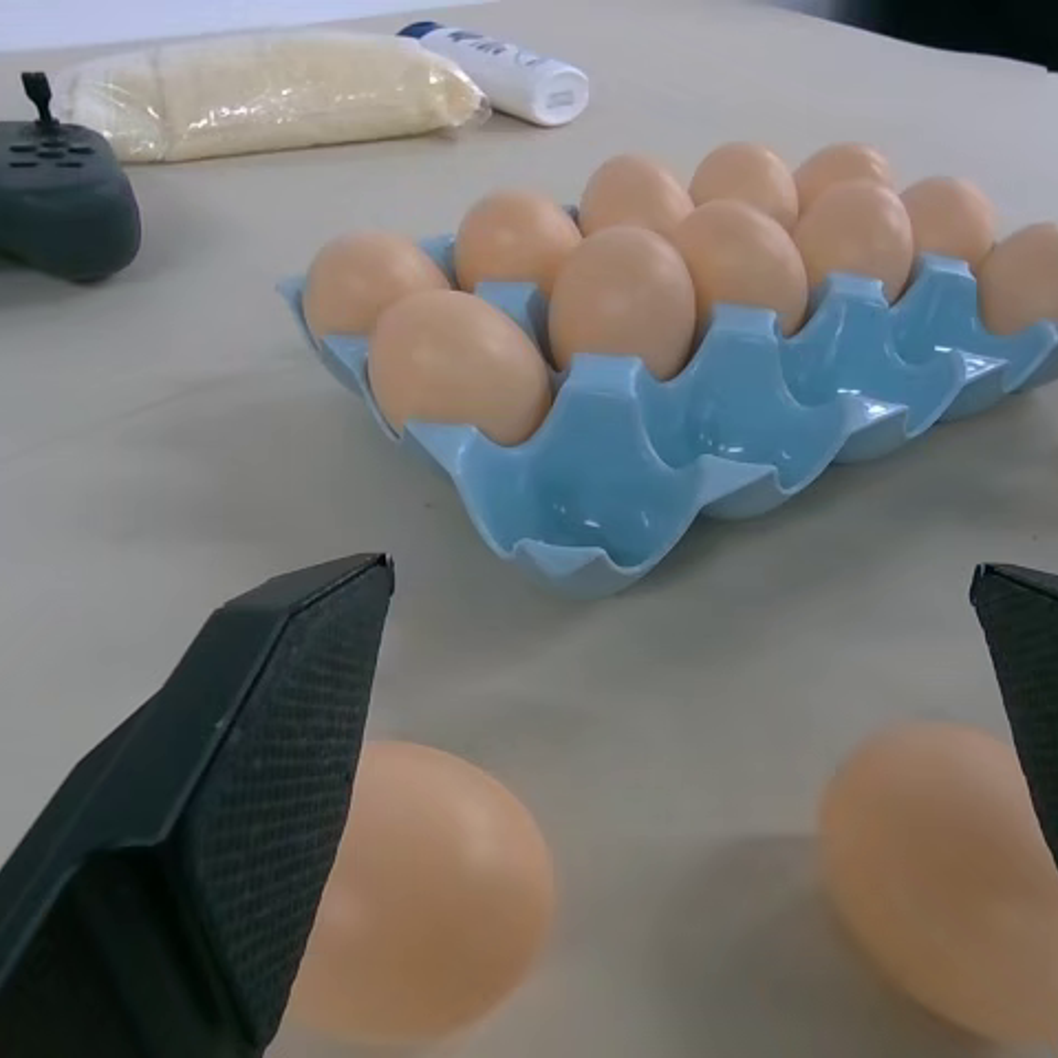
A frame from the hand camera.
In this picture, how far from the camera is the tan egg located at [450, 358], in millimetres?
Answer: Roughly 191 mm.
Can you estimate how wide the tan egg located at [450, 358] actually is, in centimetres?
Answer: My estimate is 4.0 cm.
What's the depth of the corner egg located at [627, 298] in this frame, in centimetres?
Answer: It's roughly 21.1 cm from the lens.
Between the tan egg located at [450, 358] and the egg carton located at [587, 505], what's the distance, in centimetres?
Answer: Approximately 4.4 cm.
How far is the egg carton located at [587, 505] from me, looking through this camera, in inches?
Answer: That's 7.7 in.
